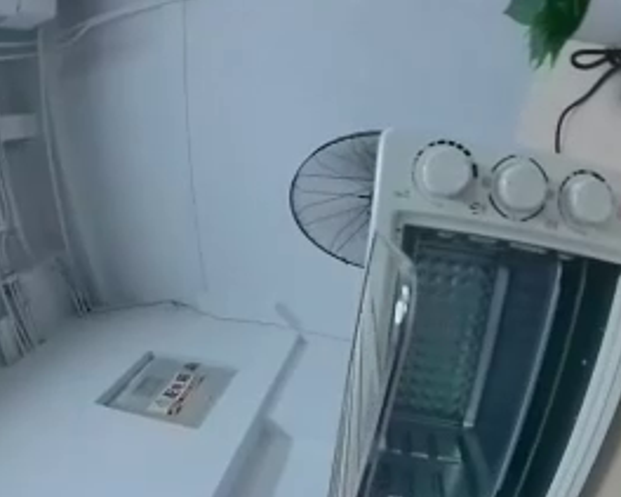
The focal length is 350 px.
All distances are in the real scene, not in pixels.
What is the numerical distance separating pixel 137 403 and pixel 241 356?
0.575 meters

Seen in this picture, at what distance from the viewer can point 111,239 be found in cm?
222.4

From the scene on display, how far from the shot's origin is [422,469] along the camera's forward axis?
40.5cm

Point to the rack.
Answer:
[361,418]

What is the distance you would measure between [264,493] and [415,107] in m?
1.814

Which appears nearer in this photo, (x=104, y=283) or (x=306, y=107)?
(x=306, y=107)

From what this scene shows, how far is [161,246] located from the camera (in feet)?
7.133

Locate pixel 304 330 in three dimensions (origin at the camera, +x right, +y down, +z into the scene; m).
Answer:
(-0.038, 0.485, 2.080)

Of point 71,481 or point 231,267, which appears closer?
point 71,481

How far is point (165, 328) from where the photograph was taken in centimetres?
207.4

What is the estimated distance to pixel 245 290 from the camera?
211.4 centimetres

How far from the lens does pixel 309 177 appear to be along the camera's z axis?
4.766ft

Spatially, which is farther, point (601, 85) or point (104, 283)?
point (104, 283)

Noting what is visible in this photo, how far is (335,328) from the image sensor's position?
200.3cm

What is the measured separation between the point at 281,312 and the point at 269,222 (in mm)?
526

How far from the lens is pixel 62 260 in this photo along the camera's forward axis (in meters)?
2.187

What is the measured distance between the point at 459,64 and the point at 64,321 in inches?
108.41

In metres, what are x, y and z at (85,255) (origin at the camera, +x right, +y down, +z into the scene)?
(-1.540, -0.022, 2.286)
